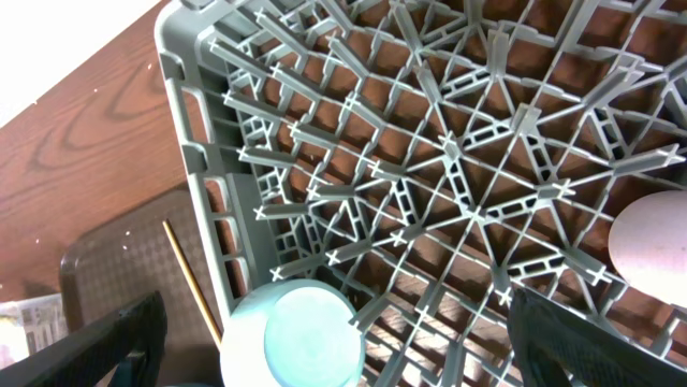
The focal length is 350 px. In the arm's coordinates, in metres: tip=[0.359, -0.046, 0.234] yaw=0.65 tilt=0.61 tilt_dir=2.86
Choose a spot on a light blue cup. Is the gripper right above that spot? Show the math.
Light blue cup: at (292, 342)
Where the gripper would land: (440, 244)
Offset right in the image ≈ -0.095 m
Offset up in the image ≈ -0.069 m
Image right, in the arm's axes = (cos(yaw), sin(yaw)) = (cos(0.65), sin(0.65)) = (0.796, 0.605)
Image up, in the arm's axes = (-sin(yaw), cos(yaw)) = (-0.605, 0.796)
Move = offset right × image right + offset up × image up = -0.095 × (0.796, 0.605) + (-0.069) × (-0.605, 0.796) = (-0.034, -0.112) m
New position = tip + move = (0.359, -0.046) + (-0.034, -0.112) = (0.325, -0.158) m
Distance to move = √((-0.034)² + (-0.112)²) = 0.117 m
Lined up (within 0.02 m)? 0.117 ≥ 0.02, so no
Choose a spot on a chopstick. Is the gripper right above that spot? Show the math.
Chopstick: at (173, 238)
Where the gripper would land: (440, 244)
Offset right in the image ≈ -0.322 m
Offset up in the image ≈ -0.009 m
Image right, in the arm's axes = (cos(yaw), sin(yaw)) = (cos(0.65), sin(0.65)) = (0.796, 0.605)
Image up, in the arm's axes = (-sin(yaw), cos(yaw)) = (-0.605, 0.796)
Move = offset right × image right + offset up × image up = -0.322 × (0.796, 0.605) + (-0.009) × (-0.605, 0.796) = (-0.251, -0.202) m
New position = tip + move = (0.359, -0.046) + (-0.251, -0.202) = (0.108, -0.248) m
Distance to move = √((-0.251)² + (-0.202)²) = 0.322 m
Lined up (within 0.02 m)? 0.322 ≥ 0.02, so no
